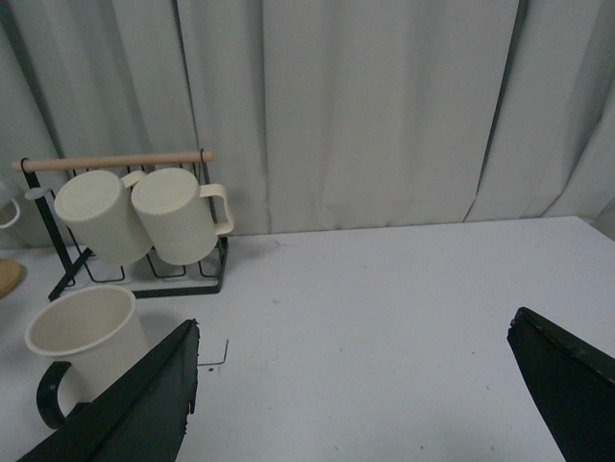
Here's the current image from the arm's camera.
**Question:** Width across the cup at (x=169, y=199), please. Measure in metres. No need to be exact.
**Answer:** A grasp on the cup at (x=169, y=199) requires a jaw opening of about 0.10 m.

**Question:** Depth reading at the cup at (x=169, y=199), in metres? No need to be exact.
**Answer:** The picture puts the cup at (x=169, y=199) at a depth of 0.42 m.

